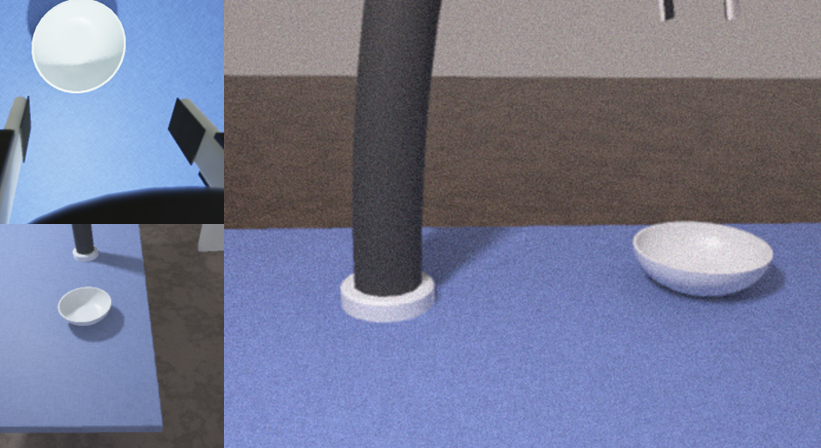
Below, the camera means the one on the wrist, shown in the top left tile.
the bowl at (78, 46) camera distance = 34.5 centimetres
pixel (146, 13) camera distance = 36.3 centimetres
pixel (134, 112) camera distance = 44.7 centimetres
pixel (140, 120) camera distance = 46.2 centimetres
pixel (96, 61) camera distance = 36.3 centimetres
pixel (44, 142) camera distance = 41.4 centimetres
